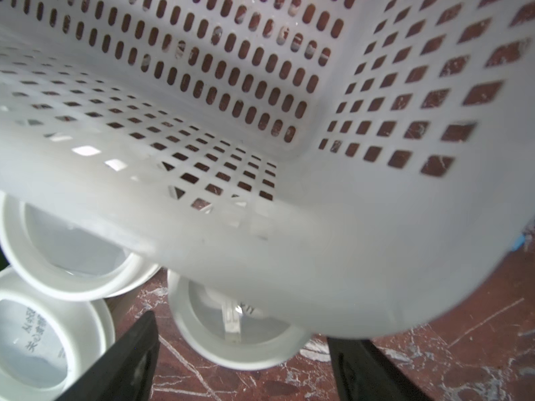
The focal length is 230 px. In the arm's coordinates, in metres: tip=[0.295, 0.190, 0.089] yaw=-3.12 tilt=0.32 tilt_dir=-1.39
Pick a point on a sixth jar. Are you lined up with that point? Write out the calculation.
Sixth jar: pixel (231, 330)
Where the gripper would land: (243, 312)
Gap right in the image ≈ -0.005 m
Gap up in the image ≈ -0.008 m
Image right, in the arm's axes = (cos(yaw), sin(yaw)) = (cos(-3.12), sin(-3.12)) = (-1.000, -0.022)
Image up, in the arm's axes = (-sin(yaw), cos(yaw)) = (0.022, -1.000)
Move = gap right × image right + gap up × image up = -0.005 × (-1.000, -0.022) + (-0.008) × (0.022, -1.000) = (0.005, 0.008) m
Goal = tip + move = (0.295, 0.190) + (0.005, 0.008) = (0.300, 0.198) m
Length of the move = √(0.005² + 0.008²) = 0.009 m
Lined up (within 0.02 m)? 0.009 < 0.02, so yes
